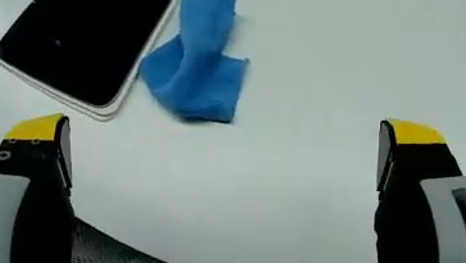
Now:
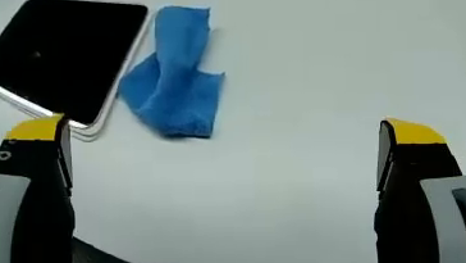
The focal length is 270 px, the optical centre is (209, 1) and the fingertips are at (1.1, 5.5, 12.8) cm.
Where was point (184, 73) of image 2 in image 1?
[208, 57]
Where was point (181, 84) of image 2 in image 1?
[204, 67]
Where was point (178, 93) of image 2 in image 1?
[201, 76]
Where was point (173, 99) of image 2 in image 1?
[195, 82]
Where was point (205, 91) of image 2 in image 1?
[228, 76]
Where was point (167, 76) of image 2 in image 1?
[190, 58]
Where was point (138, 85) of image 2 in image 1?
[160, 66]
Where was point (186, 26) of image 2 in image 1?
[211, 10]
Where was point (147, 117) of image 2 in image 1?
[167, 99]
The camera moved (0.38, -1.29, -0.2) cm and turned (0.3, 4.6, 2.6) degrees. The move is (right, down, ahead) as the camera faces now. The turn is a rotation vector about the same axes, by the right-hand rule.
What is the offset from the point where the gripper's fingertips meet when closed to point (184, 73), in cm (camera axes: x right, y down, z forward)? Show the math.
In image 1: (208, 57)
Lens distortion: too large to triangulate
Depth by eye ~ 21.7 cm
Right of the camera = (x - centre x) * depth / focal length = (184 - 209) * 21.7 / 270 = -2.0 cm
Down from the camera = (y - centre y) * depth / focal length = (73 - 1) * 21.7 / 270 = 5.8 cm
Offset = (right, down, depth) - fingertips = (-2.0, 5.8, 21.7) - (1.1, 5.5, 12.8) = (-3.1, 0.3, 8.9) cm
Between the fingers? no
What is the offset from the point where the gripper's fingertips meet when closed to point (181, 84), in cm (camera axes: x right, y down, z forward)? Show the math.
In image 1: (204, 67)
Lens distortion: too large to triangulate
Depth by eye ~ 21.2 cm
Right of the camera ~ -2.3 cm
Down from the camera ~ 6.7 cm
Offset = (right, down, depth) - fingertips = (-2.3, 6.7, 21.2) - (1.1, 5.5, 12.8) = (-3.4, 1.2, 8.4) cm
Between the fingers? no
